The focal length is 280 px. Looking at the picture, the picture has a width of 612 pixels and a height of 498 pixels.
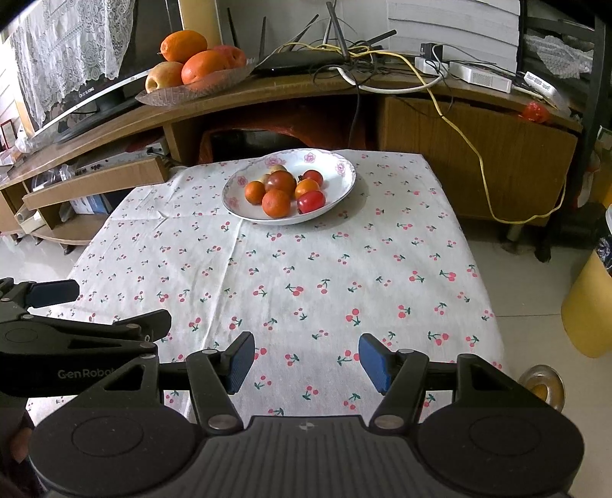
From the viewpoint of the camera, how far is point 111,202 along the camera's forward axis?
0.682 m

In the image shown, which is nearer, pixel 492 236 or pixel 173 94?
pixel 173 94

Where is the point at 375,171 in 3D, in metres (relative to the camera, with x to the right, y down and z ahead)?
(0.103, -0.151, 0.414)

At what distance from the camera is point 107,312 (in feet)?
0.951

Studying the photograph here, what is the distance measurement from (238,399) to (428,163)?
49.2cm

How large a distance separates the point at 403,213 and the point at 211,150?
411 millimetres

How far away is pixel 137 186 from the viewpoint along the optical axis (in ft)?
1.637

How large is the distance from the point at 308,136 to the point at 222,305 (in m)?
0.373

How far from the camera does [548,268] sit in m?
0.577

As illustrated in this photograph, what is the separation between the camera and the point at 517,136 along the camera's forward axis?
0.383 meters

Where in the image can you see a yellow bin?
(589, 306)

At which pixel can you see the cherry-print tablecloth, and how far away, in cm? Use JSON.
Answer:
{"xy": [306, 268], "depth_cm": 30.2}

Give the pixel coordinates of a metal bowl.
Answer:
[545,381]

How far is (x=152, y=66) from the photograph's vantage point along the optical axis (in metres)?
0.504

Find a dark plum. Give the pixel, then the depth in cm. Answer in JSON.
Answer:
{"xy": [281, 181], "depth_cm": 35.5}

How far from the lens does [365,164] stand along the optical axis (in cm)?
43.2

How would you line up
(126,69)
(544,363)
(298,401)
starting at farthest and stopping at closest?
(126,69) → (544,363) → (298,401)

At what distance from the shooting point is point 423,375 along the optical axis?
76 mm

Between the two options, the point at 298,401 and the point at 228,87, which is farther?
the point at 228,87

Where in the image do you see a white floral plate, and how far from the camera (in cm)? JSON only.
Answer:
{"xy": [340, 170], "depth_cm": 38.8}

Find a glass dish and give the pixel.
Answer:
(191,90)

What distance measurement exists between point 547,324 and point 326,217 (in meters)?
0.587

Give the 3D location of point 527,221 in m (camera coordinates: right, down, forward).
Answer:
(0.488, -0.106, 0.488)
